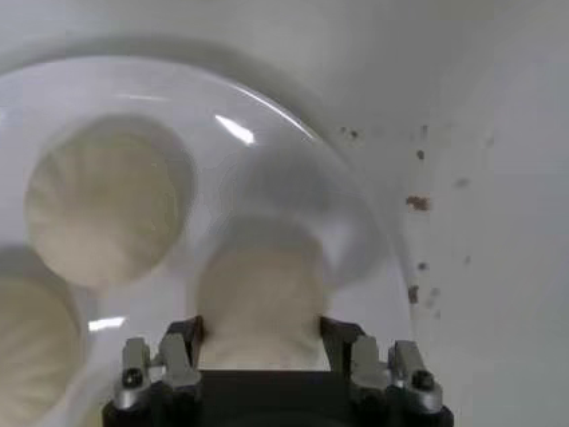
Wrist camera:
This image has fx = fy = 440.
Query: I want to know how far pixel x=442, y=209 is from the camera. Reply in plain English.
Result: 278 mm, roughly.
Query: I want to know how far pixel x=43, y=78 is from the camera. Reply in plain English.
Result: 215 mm, roughly.
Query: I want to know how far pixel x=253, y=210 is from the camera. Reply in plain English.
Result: 250 mm, roughly.
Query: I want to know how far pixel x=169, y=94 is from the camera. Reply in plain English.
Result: 231 mm, roughly.
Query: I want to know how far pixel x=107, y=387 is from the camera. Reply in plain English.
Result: 236 mm, roughly.
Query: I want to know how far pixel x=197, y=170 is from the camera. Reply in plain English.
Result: 243 mm, roughly.
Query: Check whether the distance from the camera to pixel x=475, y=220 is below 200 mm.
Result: no
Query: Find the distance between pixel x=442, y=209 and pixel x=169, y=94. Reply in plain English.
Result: ~175 mm
